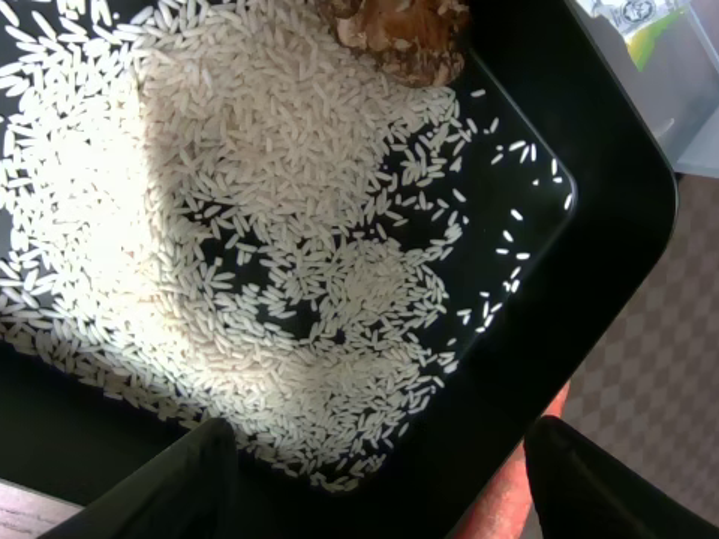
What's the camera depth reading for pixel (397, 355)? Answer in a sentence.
Along the camera's viewing axis, pixel (397, 355) is 7.5 inches out.
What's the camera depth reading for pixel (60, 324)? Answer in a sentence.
Along the camera's viewing axis, pixel (60, 324) is 5.8 inches out.
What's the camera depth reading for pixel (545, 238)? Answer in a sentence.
Along the camera's viewing axis, pixel (545, 238) is 8.0 inches out.
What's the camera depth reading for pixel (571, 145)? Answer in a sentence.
Along the camera's viewing axis, pixel (571, 145) is 7.2 inches out.
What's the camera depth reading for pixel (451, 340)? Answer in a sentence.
Along the camera's viewing axis, pixel (451, 340) is 7.9 inches out.
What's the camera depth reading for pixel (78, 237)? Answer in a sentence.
Along the camera's viewing axis, pixel (78, 237) is 5.6 inches out.
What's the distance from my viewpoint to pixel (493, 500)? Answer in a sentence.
The photo places pixel (493, 500) at a depth of 8.2 inches.
